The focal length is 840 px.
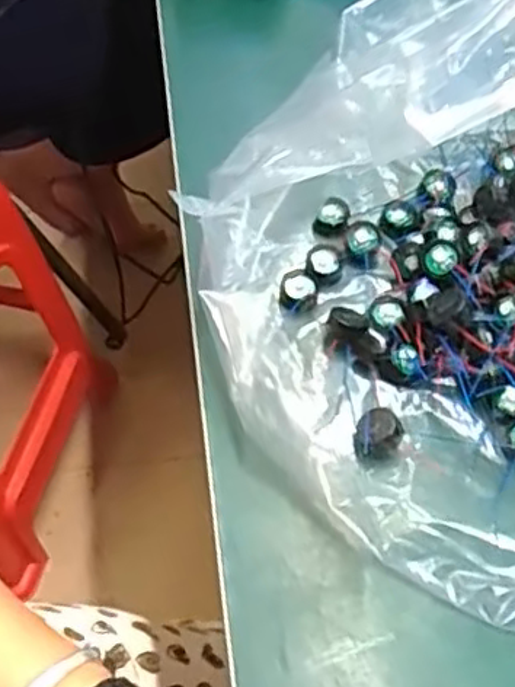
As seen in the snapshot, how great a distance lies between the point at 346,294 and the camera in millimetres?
464

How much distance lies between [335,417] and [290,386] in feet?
0.095

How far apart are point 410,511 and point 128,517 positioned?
34.71 inches

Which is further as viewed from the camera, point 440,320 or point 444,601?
point 440,320

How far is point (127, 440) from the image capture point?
1274mm

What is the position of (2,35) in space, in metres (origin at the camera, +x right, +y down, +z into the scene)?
(-0.244, -0.292, 0.808)

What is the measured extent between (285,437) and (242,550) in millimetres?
61

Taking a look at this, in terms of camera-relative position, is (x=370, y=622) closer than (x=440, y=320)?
Yes

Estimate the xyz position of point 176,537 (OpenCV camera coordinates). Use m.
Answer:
(-0.112, 0.273, 1.155)

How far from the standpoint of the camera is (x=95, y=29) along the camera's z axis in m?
0.829

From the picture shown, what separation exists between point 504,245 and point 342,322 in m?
0.099

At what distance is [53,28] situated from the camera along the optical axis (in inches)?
31.70

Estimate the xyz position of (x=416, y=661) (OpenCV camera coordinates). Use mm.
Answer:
(69, 137, 356)

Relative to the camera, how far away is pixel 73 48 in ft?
2.790

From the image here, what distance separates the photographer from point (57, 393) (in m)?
1.114

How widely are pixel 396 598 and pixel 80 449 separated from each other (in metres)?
0.966

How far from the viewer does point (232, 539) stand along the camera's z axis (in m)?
0.384

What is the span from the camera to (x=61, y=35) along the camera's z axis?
0.823 m

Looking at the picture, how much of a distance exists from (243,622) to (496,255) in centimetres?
22.8

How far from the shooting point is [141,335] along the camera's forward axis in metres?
1.358
